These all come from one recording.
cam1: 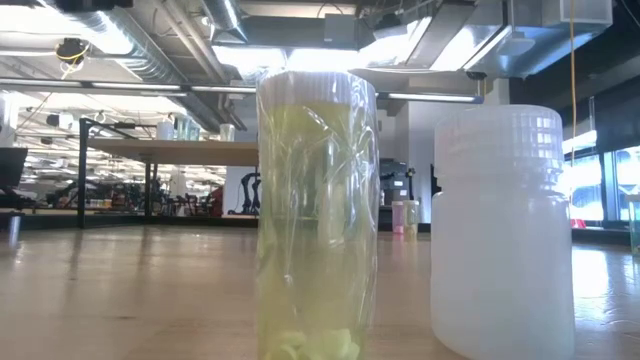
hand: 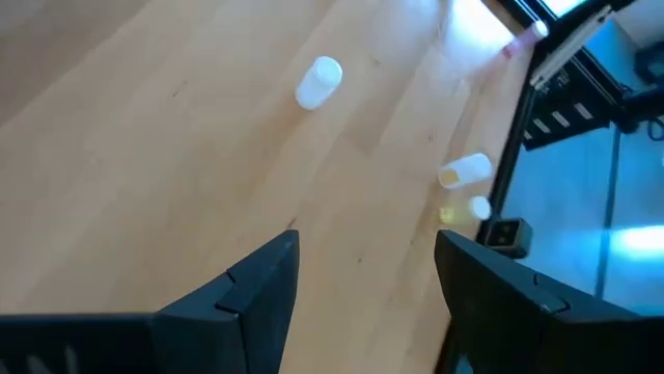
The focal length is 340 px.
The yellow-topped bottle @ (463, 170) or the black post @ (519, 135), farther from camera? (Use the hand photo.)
The black post.
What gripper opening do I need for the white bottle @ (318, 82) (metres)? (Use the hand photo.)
0.034 m.
